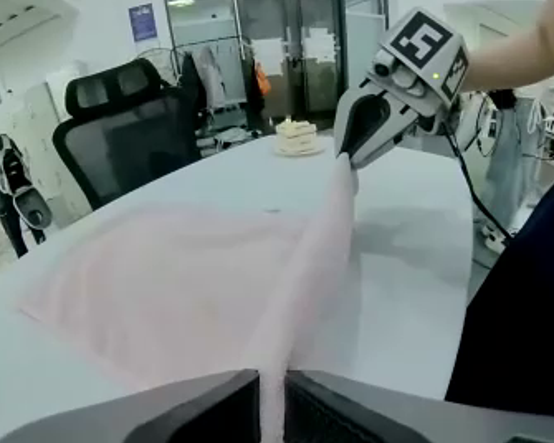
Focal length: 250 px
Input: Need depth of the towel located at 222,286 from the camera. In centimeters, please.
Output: 27.4
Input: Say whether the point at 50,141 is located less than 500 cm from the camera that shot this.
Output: yes
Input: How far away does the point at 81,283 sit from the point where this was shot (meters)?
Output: 0.299
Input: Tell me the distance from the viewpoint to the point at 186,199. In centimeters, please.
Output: 49.3
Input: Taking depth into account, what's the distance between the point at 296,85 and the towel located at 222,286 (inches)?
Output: 167.3
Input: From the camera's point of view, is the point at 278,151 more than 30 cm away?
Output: yes
